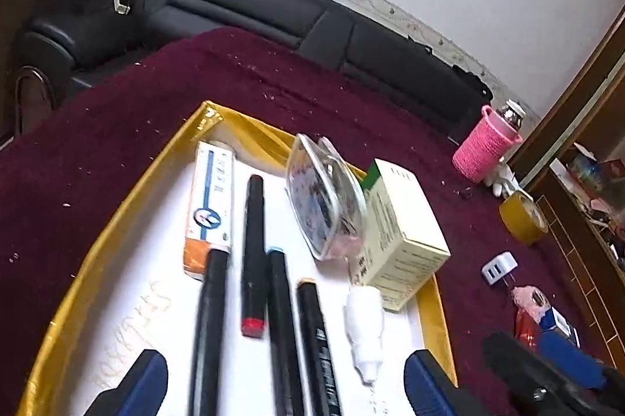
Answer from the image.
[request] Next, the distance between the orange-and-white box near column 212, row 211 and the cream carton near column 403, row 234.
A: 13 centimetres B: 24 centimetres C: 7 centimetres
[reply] A: 13 centimetres
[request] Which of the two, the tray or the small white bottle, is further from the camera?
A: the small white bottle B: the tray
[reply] A: the small white bottle
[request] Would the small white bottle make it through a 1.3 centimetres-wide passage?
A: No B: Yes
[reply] A: No
